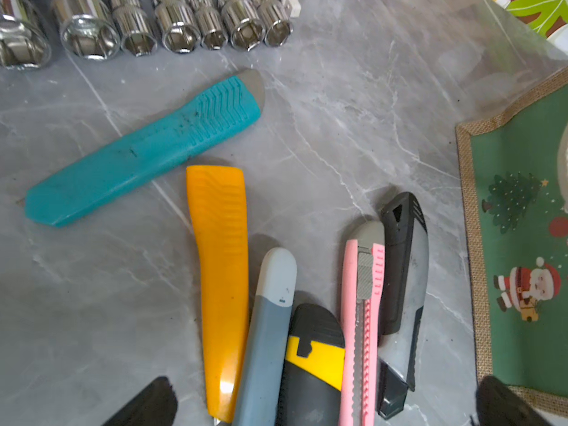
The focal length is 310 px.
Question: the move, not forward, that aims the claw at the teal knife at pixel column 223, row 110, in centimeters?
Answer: For the TCP to aim directly at the teal knife at pixel column 223, row 110, the required in-plane correction is 7 cm to the left and 6 cm up.

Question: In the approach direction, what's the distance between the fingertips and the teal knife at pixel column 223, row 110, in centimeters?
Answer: In the gripper's forward direction, the gap from the tips to the teal knife at pixel column 223, row 110 measures 15 cm.

